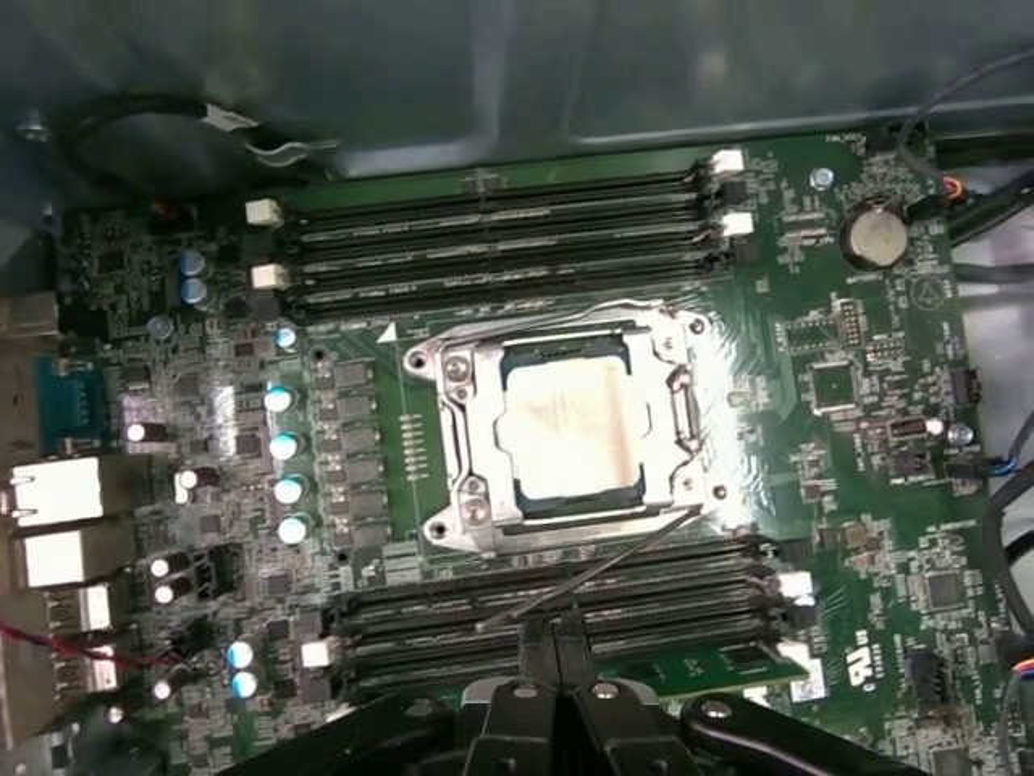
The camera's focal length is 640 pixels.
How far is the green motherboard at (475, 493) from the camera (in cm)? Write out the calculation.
Physical span ≈ 28.3 cm
Opposite edges: (137, 526), (978, 445)
Span in pixels = √((978 − 137)² + (526 − 445)²) = 845 px
Depth = focal length × physical span / span in pixels = 640 × 28.3 / 845 = 21.4 cm
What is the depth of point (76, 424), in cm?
19.7
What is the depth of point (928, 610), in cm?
21.7
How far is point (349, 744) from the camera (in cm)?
9.4
